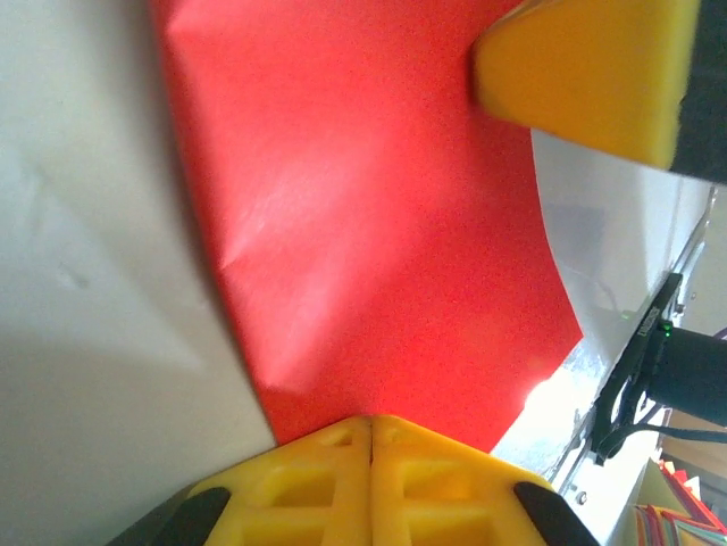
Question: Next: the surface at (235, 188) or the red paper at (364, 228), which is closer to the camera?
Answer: the surface at (235, 188)

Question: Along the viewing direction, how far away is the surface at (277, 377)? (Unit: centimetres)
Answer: 7.4 centimetres

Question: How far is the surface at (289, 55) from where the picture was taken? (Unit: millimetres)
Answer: 62 millimetres

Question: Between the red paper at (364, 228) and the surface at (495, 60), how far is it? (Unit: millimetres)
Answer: 43 millimetres

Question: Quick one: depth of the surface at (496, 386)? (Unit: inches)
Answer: 5.6 inches

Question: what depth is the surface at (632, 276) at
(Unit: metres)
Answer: 0.279 metres

